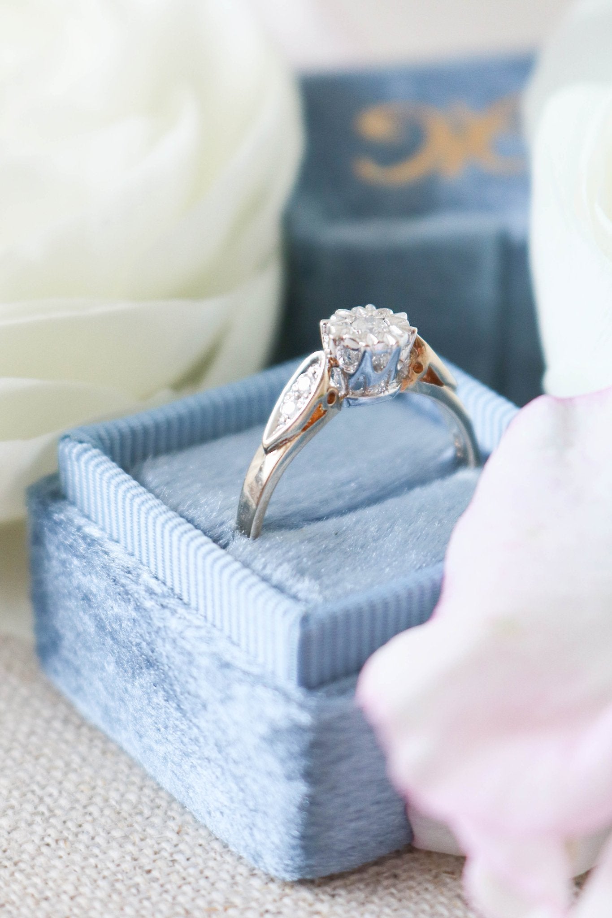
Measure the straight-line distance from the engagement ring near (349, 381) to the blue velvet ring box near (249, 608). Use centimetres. 2.1
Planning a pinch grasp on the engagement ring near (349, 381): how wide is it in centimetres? 2.0
